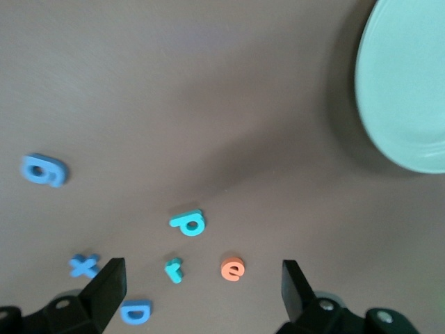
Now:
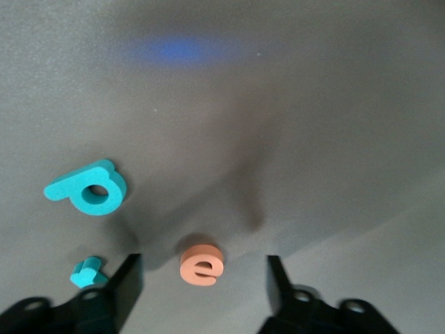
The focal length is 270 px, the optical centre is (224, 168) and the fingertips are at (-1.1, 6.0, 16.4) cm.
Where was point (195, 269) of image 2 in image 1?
[229, 270]
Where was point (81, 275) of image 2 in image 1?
[170, 267]
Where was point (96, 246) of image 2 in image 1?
[180, 252]
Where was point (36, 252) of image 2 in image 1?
[151, 252]
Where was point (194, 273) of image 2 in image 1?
[228, 273]
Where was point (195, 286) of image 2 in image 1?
[227, 280]
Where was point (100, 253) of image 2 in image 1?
[181, 256]
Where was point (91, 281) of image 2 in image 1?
[174, 271]
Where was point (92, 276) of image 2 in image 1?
[176, 268]
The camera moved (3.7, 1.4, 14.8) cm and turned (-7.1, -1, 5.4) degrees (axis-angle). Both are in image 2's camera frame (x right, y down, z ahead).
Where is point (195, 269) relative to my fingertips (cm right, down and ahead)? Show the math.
Same point in image 1: (229, 270)
Lens distortion: small
Corrected for the turn = (229, 270) rotated by (7.1, 1, -5.4) degrees = (241, 232)
Disparity in x = 241 - 195 = 46 px
Pixels from centre = 241 - 224 = 17 px
Depth = (focal length * move right - pixels from centre * move ahead) / disparity = (270 * 3.7 - 17 * 14.8) / 46 = (999 - 251.6) / 46 = 747.4 / 46 = 16.2 cm
Right of the camera = (x - centre x) * depth / focal length = (195 - 224) * 16.2 / 270 = -1.7 cm
Down from the camera = (y - centre y) * depth / focal length = (269 - 168) * 16.2 / 270 = 6.1 cm
From the fingertips = (right, down, depth) - fingertips = (-1.7, 6.1, 16.2) - (-1.1, 6.0, 16.4) = (-0.6, 0.1, -0.2) cm
Between the fingers? yes
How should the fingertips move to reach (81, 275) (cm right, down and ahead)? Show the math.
Same point in image 1: (170, 267)
Lens distortion: small
Corrected for the turn = (170, 267) rotated by (7.1, 1, -5.4) degrees = (184, 234)
Disparity in x = 184 - 81 = 103 px
Pixels from centre = 184 - 224 = -40 px
Depth = (focal length * move right - pixels from centre * move ahead) / disparity = (270 * 3.7 - (-40) * 14.8) / 103 = (999 - (-592)) / 103 = 1591 / 103 = 15.4 cm
Right of the camera: about -8.3 cm
Down from the camera: about 6.2 cm
From the fingertips = (right, down, depth) - fingertips = (-8.3, 6.2, 15.4) - (-1.1, 6.0, 16.4) = (-7.2, 0.2, -1.0) cm
Between the fingers? no
